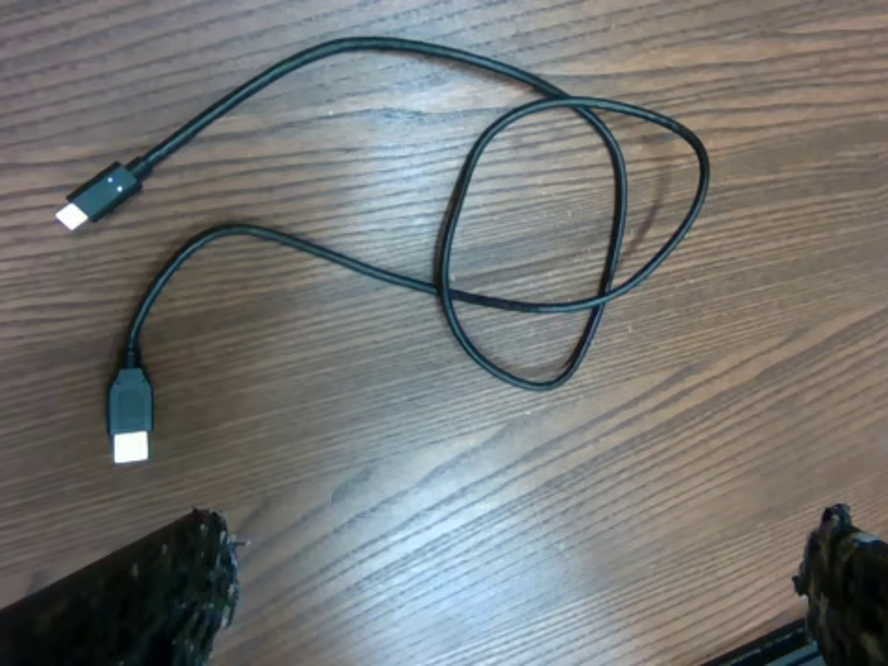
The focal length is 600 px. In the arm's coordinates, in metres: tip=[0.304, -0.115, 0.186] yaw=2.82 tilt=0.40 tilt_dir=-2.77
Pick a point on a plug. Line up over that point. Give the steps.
Plug: at (130, 391)
Going straight down, the gripper lands at: (393, 322)
Error right in the image ≈ -0.107 m
Error up in the image ≈ -0.021 m
Image right, in the arm's axes = (cos(yaw), sin(yaw)) = (cos(2.82), sin(2.82)) = (-0.949, 0.316)
Image up, in the arm's axes = (-sin(yaw), cos(yaw)) = (-0.316, -0.949)
Move = error right · image right + error up · image up = -0.107 · (-0.949, 0.316) + (-0.021) · (-0.316, -0.949) = (0.108, -0.014) m
Goal = tip + move = (0.304, -0.115) + (0.108, -0.014) = (0.412, -0.129) m
Distance to move = √(0.108² + (-0.014)²) = 0.109 m
Lined up to begin with (within 0.02 m)? 0.109 ≥ 0.02, so no
